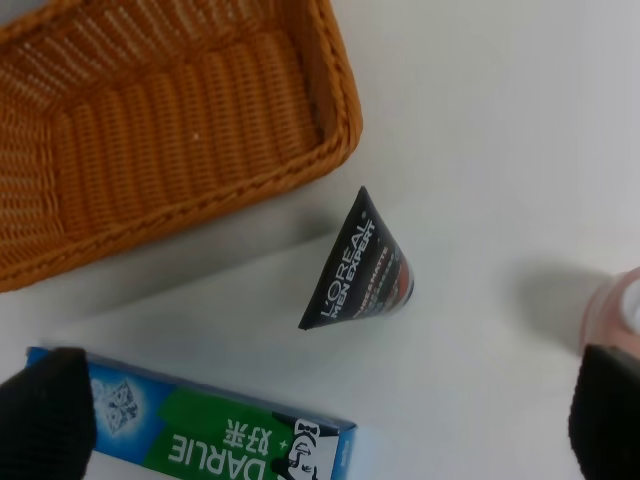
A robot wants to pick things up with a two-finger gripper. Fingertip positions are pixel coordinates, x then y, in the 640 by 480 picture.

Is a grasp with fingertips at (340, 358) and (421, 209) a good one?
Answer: No

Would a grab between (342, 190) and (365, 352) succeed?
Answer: No

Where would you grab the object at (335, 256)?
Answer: [[321, 345], [385, 192]]

